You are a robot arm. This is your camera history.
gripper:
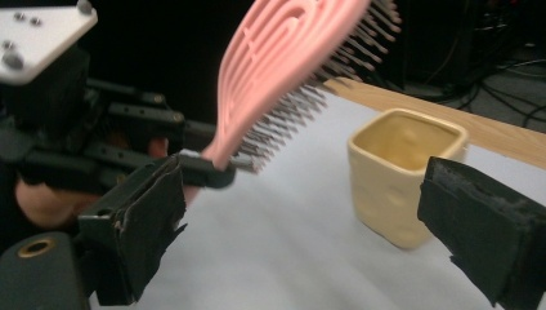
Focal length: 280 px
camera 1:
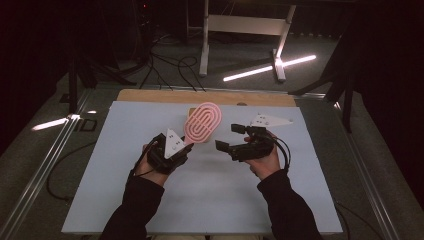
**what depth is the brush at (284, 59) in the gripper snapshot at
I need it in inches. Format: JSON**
{"answer_in": 4.5}

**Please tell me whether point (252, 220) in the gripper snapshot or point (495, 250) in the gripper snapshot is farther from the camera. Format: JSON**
{"answer": "point (252, 220) in the gripper snapshot"}

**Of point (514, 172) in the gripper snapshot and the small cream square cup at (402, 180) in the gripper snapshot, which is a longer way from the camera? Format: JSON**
{"answer": "point (514, 172) in the gripper snapshot"}

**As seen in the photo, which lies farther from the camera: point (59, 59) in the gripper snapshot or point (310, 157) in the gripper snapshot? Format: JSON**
{"answer": "point (310, 157) in the gripper snapshot"}

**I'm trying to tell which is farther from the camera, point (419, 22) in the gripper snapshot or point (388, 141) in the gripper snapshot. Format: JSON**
{"answer": "point (419, 22) in the gripper snapshot"}

